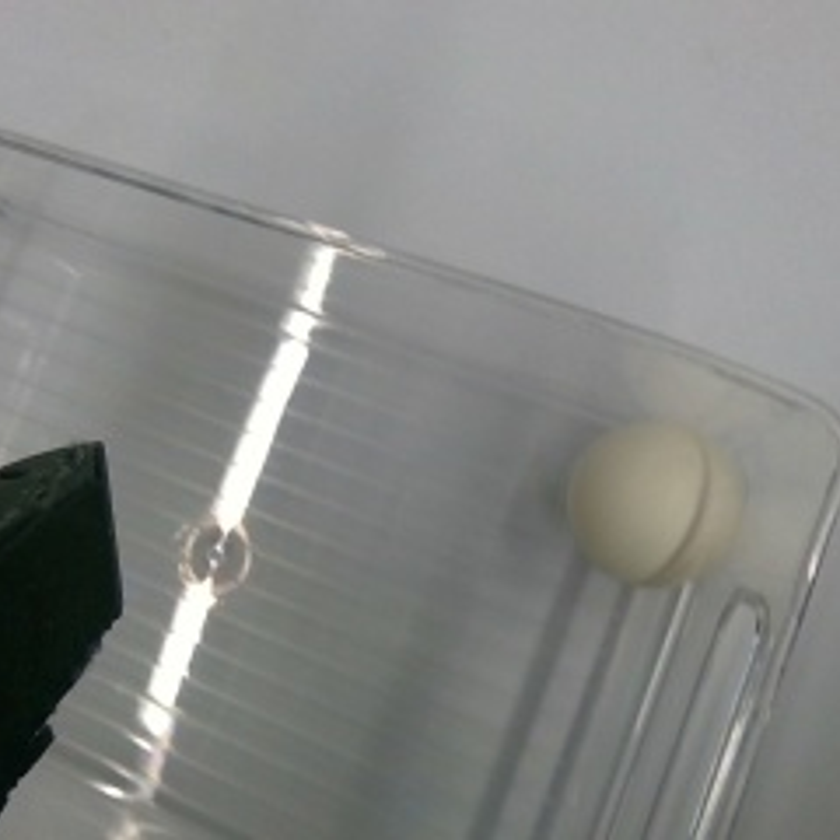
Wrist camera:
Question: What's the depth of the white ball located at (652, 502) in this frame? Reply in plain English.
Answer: The white ball located at (652, 502) sits about 170 mm away.

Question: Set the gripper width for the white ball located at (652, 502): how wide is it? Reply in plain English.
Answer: Looks like 39 mm.

